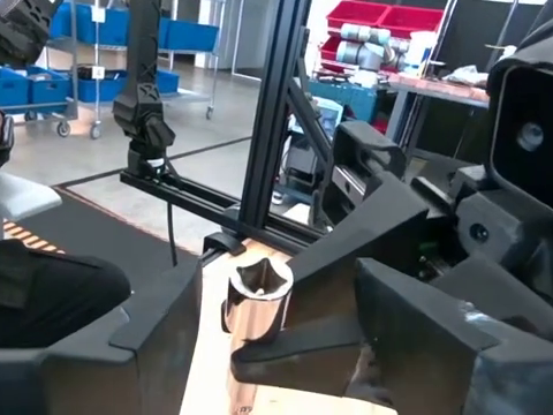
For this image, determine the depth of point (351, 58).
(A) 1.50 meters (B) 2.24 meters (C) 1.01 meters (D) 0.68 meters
(B)
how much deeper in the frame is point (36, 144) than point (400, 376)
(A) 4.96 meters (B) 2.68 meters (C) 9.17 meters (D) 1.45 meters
(B)
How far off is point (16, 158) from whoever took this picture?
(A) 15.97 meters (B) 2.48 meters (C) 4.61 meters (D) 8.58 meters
(B)
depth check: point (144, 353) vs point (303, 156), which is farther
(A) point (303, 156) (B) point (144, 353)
(A)
